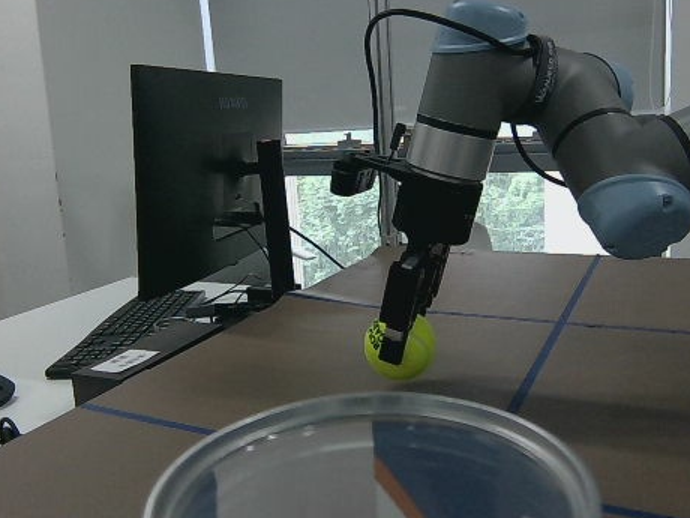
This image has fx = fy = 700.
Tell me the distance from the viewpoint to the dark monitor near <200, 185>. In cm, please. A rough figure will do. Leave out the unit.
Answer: 105
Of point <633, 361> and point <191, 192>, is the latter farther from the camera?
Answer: yes
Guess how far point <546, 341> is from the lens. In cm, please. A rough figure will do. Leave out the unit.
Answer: 80
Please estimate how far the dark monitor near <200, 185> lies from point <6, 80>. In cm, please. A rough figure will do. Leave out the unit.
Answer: 142
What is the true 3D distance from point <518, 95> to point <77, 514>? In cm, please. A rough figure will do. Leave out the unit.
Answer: 47
